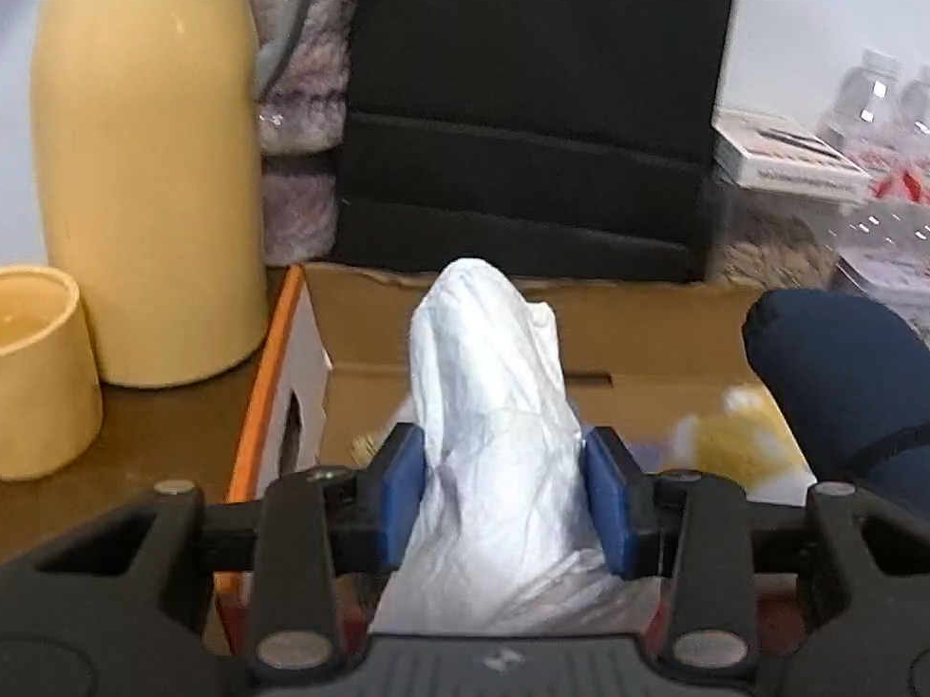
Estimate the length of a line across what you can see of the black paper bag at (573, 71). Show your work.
Actual span ≈ 25.4 cm
Edge pixels: (348, 47), (720, 87)
Span in the image = √((720 − 348)² + (87 − 47)²) = 374 px
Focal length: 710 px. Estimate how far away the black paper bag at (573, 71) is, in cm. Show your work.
Distance = focal length × actual span ÷ span in the image = 710 × 25.4 ÷ 374 = 48.2 cm
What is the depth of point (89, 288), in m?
0.340
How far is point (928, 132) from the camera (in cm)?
53.4
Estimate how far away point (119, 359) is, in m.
0.356
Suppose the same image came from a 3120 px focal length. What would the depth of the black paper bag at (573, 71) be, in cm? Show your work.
Distance = focal length × actual span ÷ span in the image = 3120 × 25.4 ÷ 374 = 211.9 cm
